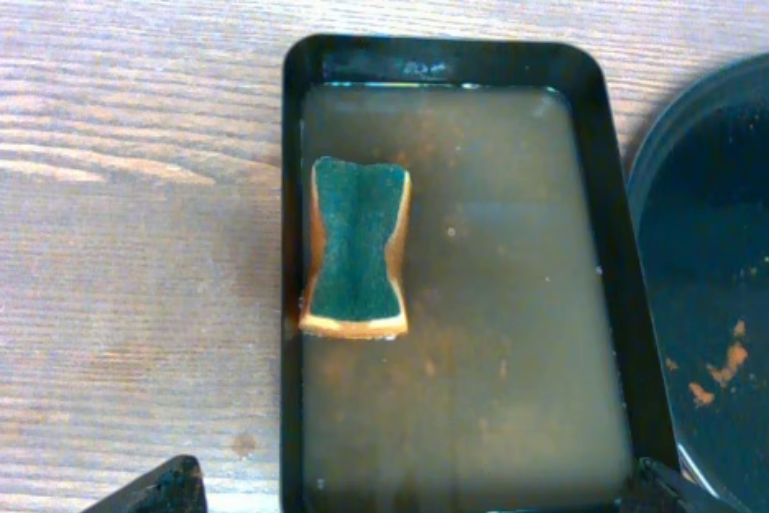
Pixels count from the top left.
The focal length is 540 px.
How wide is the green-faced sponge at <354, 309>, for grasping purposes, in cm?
4.6cm.
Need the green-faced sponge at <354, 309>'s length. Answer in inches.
3.6in.
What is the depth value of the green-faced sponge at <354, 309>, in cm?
26.1cm.
